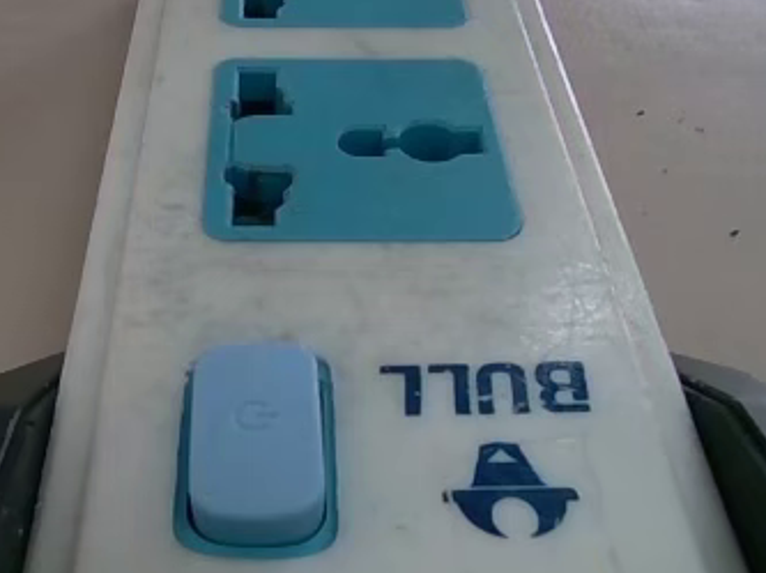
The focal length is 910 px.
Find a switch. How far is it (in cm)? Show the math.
Location: (258, 468)
Edges: (185, 445), (327, 445)
Apparent size = 327 − 185 = 142 px
Physical size ≈ 1.2 cm
Distance from the camera = focal length × physical size ÷ apparent size = 910 × 1.2 ÷ 142 = 7.7 cm
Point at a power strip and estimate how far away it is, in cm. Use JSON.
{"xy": [383, 528], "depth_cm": 7.1}
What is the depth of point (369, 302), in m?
0.09
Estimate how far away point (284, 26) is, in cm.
12.2
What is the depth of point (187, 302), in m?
0.09
